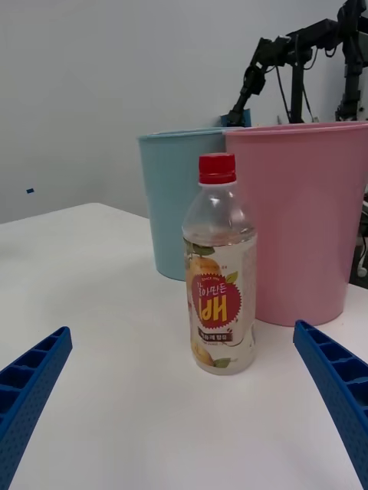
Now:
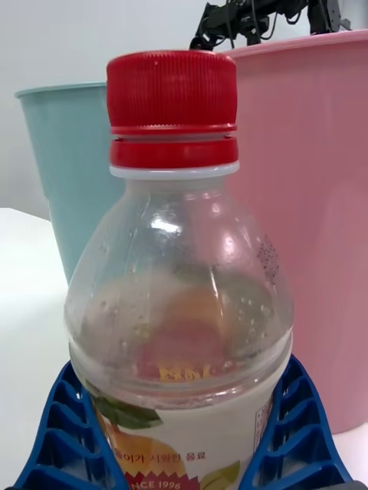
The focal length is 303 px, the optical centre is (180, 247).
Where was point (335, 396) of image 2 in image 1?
[300, 300]
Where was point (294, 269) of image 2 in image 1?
[274, 227]
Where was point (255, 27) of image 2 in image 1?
[297, 61]
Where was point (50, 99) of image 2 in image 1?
[158, 141]
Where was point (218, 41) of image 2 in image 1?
[268, 68]
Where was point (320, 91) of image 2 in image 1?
[279, 151]
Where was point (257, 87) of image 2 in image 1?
[255, 148]
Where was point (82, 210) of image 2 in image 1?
[169, 201]
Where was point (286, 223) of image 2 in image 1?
[269, 205]
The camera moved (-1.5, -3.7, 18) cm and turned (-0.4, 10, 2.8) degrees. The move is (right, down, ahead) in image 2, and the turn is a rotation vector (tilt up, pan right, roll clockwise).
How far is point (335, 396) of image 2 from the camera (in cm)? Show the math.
In image 1: (300, 300)
Lens distortion: small
With the camera's turn undone = (300, 300) rotated by (0.4, -10, -2.8) degrees = (244, 291)
Parallax in y = 291 - 396 = -105 px
Pixels from centre = 291 - 247 = 44 px
Depth = (focal length * move down - pixels from centre * move ahead) / parallax = (303 * (-3.7) - 44 * 18) / (-105) = (-1121.1 - 792) / (-105) = -1913.1 / (-105) = 18.2 cm
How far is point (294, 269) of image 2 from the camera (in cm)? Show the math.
In image 1: (274, 227)
Lens distortion: small
With the camera's turn undone = (274, 227) rotated by (0.4, -10, -2.8) degrees = (217, 223)
Parallax in x = 217 - 294 = -77 px
Pixels from centre = 217 - 180 = 37 px
Depth = (focal length * move right - pixels from centre * move ahead) / parallax = (303 * (-1.5) - 37 * 18) / (-77) = (-454.5 - 666) / (-77) = -1120.5 / (-77) = 14.6 cm
